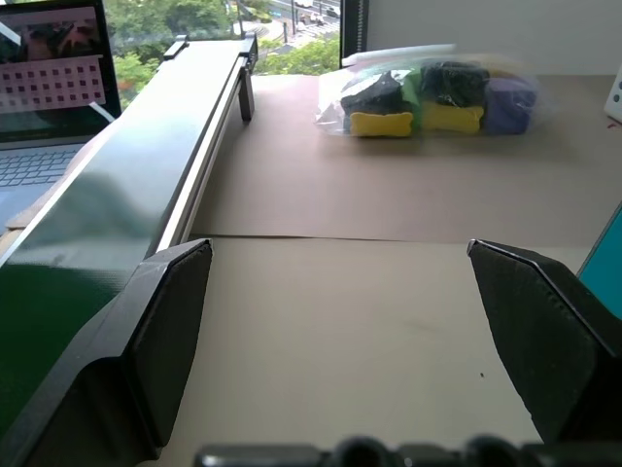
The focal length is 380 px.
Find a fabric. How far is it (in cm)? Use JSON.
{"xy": [439, 117], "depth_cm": 40.5}
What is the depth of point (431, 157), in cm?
38.8
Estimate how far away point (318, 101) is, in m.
0.50
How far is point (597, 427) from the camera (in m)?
0.06
